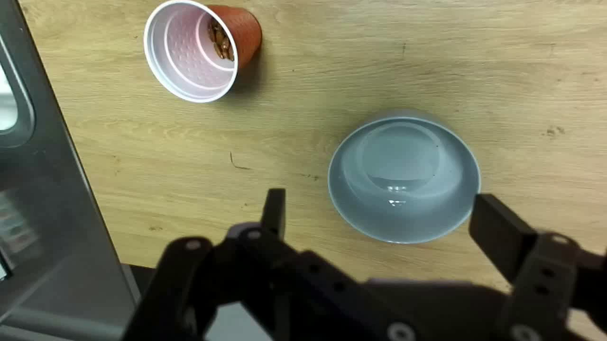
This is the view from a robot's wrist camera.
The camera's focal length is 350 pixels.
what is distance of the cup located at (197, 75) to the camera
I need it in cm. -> 39.6 centimeters
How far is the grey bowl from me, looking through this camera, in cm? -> 47.8 centimeters
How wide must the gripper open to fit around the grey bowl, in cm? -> 17.5 centimeters
